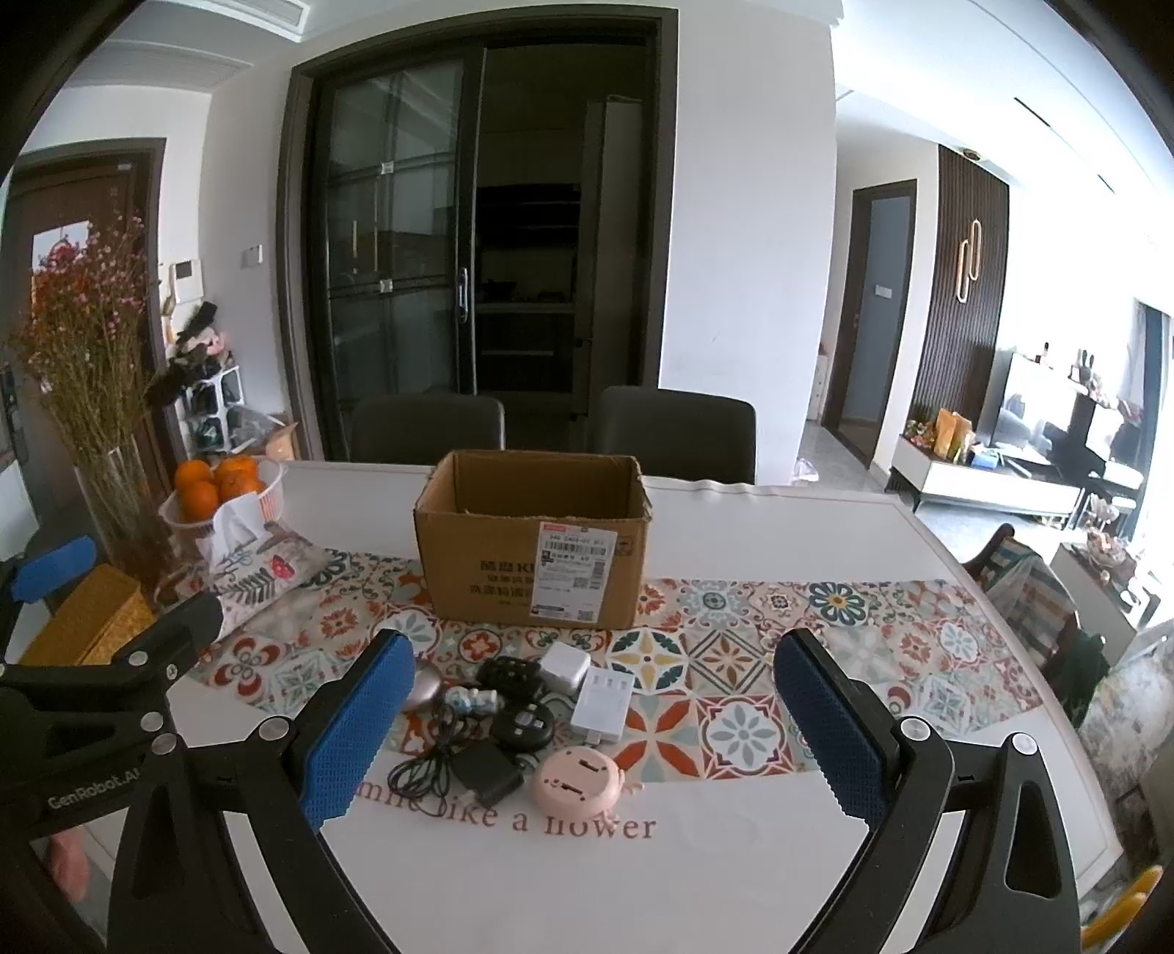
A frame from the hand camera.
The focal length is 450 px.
The cardboard box at 499,501 is bigger than the round pink plastic gadget in real life: false or true?
True.
If someone claimed the cardboard box at 499,501 is larger than the round pink plastic gadget, would they be in error?
No.
